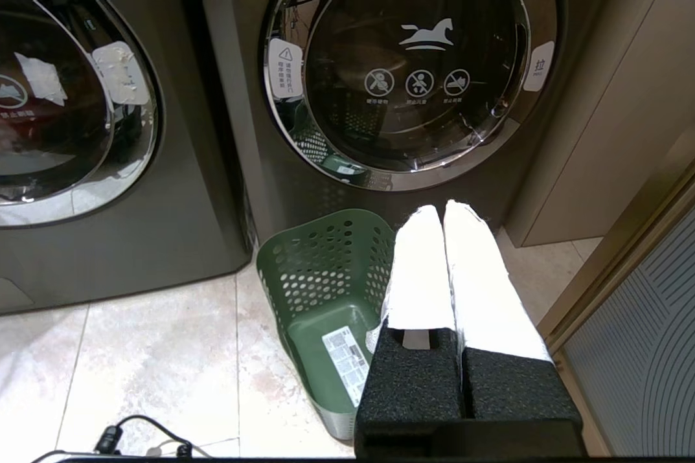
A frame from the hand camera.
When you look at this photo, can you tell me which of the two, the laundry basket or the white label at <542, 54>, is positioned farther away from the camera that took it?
I'd go with the laundry basket.

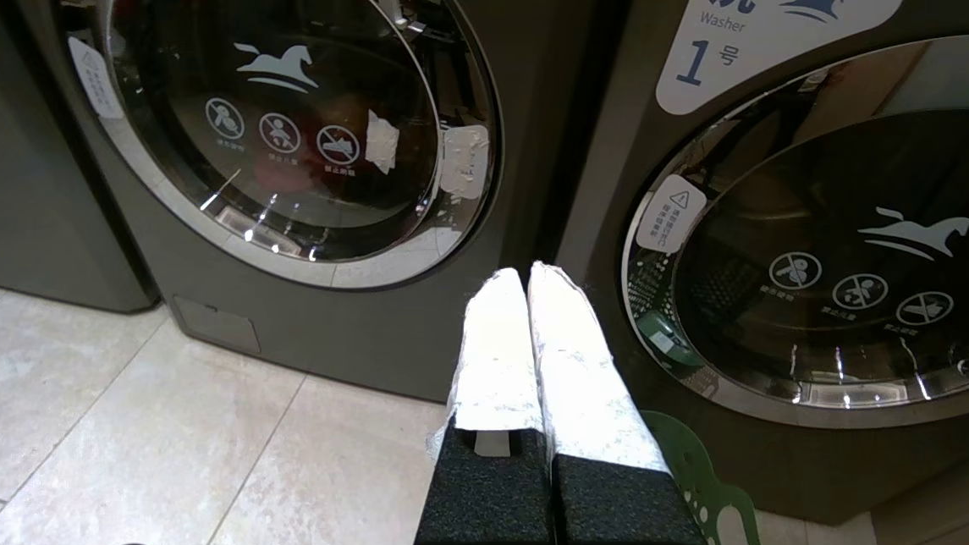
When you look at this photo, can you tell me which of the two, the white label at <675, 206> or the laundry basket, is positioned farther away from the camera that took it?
I'd go with the laundry basket.

